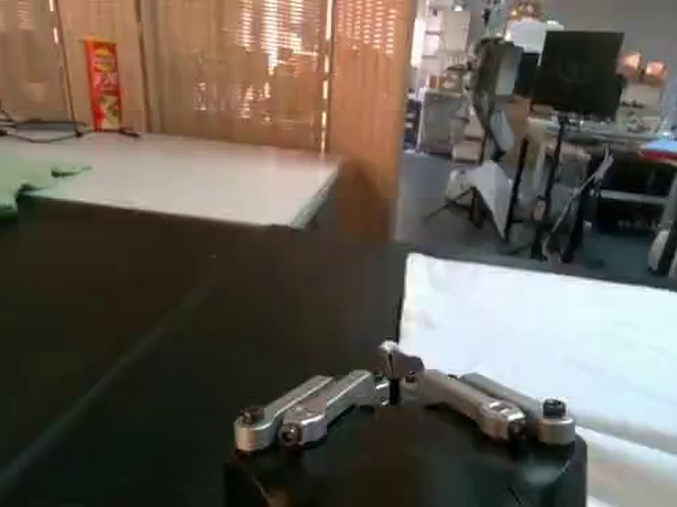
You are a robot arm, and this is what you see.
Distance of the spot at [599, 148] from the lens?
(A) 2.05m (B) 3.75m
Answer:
A
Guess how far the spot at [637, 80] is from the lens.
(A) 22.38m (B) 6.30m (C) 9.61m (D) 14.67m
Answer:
B
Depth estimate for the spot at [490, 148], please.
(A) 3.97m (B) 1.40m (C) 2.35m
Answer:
A
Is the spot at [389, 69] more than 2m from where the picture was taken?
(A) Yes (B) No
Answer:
B
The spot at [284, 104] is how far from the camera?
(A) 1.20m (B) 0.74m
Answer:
A
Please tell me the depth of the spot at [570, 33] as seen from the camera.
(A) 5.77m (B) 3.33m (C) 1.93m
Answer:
C
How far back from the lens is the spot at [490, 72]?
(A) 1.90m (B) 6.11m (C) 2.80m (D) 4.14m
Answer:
C
